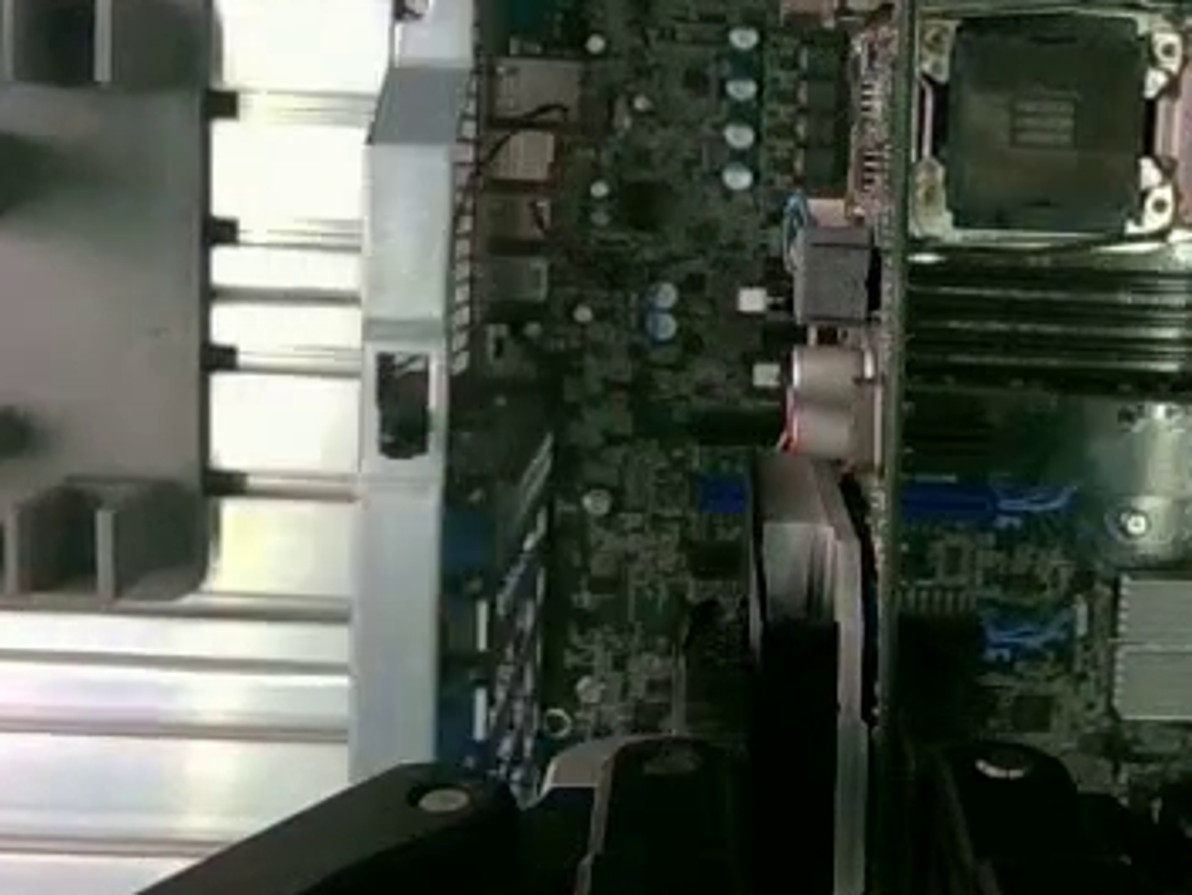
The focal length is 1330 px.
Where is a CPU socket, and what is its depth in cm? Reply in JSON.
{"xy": [1034, 99], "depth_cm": 39.9}
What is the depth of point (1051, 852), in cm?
9.2
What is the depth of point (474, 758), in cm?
29.7
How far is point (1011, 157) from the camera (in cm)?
40.0
